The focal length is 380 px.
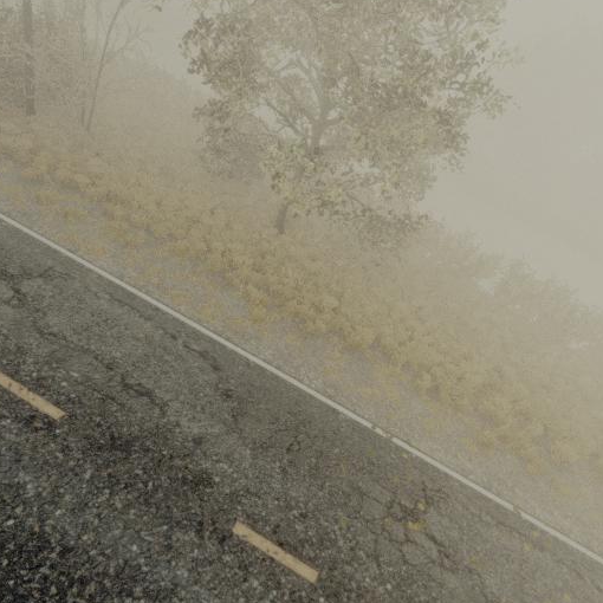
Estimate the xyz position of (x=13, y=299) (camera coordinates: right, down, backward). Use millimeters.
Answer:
(-6046, -3, -8394)

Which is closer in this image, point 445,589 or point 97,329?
point 445,589

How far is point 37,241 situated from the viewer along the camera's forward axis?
33.9ft

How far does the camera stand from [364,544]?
6.28 meters

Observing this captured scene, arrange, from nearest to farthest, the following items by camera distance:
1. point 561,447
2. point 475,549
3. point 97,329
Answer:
1. point 475,549
2. point 97,329
3. point 561,447

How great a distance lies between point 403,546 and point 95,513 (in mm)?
5098

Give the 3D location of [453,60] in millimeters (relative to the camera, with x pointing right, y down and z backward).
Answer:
(3541, -5536, -8908)

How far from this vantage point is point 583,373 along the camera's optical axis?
14.6 m

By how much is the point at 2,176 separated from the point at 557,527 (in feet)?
59.9

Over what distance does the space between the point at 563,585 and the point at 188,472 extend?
24.6 feet

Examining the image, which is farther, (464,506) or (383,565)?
(464,506)

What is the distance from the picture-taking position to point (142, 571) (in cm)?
513

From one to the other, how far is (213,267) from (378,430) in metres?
6.97

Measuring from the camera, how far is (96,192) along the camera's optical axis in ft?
43.6

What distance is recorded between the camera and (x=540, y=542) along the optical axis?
7444 millimetres

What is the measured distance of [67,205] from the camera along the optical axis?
1256cm

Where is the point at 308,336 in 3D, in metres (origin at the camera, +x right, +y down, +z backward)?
(0.22, 1.04, -10.98)

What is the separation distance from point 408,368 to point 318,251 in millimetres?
6084

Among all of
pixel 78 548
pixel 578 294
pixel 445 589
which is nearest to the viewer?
pixel 78 548

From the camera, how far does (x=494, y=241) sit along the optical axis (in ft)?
94.1

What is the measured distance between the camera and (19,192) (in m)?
12.2
